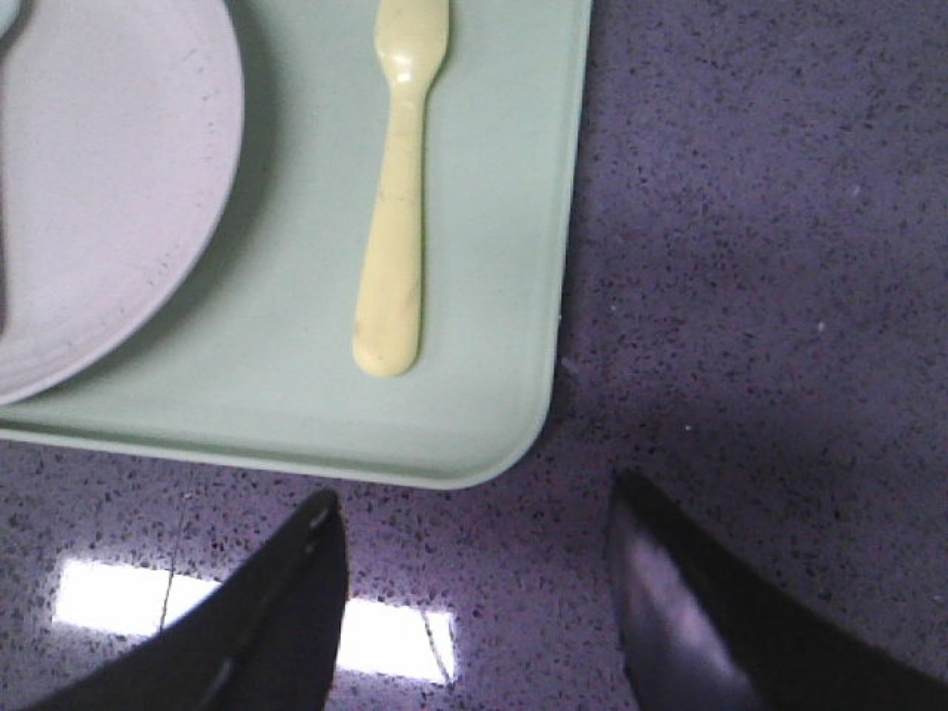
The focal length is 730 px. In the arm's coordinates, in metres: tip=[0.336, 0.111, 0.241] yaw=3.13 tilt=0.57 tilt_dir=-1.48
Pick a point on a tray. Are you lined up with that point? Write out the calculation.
Tray: pixel (242, 376)
Going straight down, the gripper lands at: (513, 515)
Gap right in the image ≈ -0.091 m
Gap up in the image ≈ 0.049 m
Image right, in the arm's axes = (cos(yaw), sin(yaw)) = (cos(3.13), sin(3.13)) = (-1.000, 0.012)
Image up, in the arm's axes = (-sin(yaw), cos(yaw)) = (-0.012, -1.000)
Move = gap right * image right + gap up * image up = -0.091 * (-1.000, 0.012) + 0.049 * (-0.012, -1.000) = (0.090, -0.050) m
Goal = tip + move = (0.336, 0.111) + (0.090, -0.050) = (0.426, 0.061) m
Distance to move = sqrt(0.090^2 + (-0.050)^2) = 0.103 m
Lined up (within 0.02 m)? 0.103 >= 0.02, so no
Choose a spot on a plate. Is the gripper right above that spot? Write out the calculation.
Plate: pixel (123, 89)
Going straight down, the gripper lands at: (513, 515)
Gap right in the image ≈ -0.134 m
Gap up in the image ≈ 0.153 m
Image right, in the arm's axes = (cos(yaw), sin(yaw)) = (cos(3.13), sin(3.13)) = (-1.000, 0.012)
Image up, in the arm's axes = (-sin(yaw), cos(yaw)) = (-0.012, -1.000)
Move = gap right * image right + gap up * image up = -0.134 * (-1.000, 0.012) + 0.153 * (-0.012, -1.000) = (0.132, -0.155) m
Goal = tip + move = (0.336, 0.111) + (0.132, -0.155) = (0.468, -0.044) m
Distance to move = sqrt(0.132^2 + (-0.155)^2) = 0.204 m
Lined up (within 0.02 m)? 0.204 >= 0.02, so no
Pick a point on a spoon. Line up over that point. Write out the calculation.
Spoon: pixel (409, 25)
Going straight down, the gripper lands at: (513, 515)
Gap right in the image ≈ -0.030 m
Gap up in the image ≈ 0.174 m
Image right, in the arm's axes = (cos(yaw), sin(yaw)) = (cos(3.13), sin(3.13)) = (-1.000, 0.012)
Image up, in the arm's axes = (-sin(yaw), cos(yaw)) = (-0.012, -1.000)
Move = gap right * image right + gap up * image up = -0.030 * (-1.000, 0.012) + 0.174 * (-0.012, -1.000) = (0.028, -0.174) m
Goal = tip + move = (0.336, 0.111) + (0.028, -0.174) = (0.364, -0.063) m
Distance to move = sqrt(0.028^2 + (-0.174)^2) = 0.176 m
Lined up already (within 0.02 m)? 0.176 >= 0.02, so no
